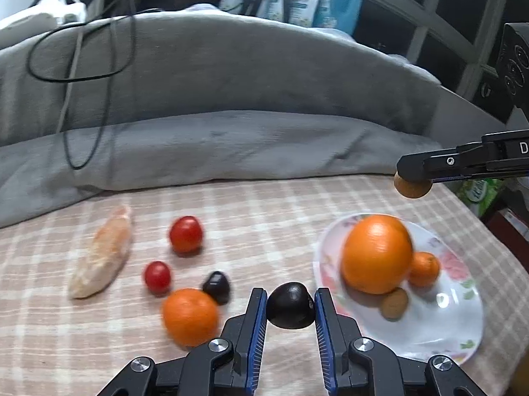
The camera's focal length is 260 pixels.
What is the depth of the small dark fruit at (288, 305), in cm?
11.9
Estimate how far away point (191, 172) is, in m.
0.279
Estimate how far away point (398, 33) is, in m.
1.029
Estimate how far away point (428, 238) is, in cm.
26.5
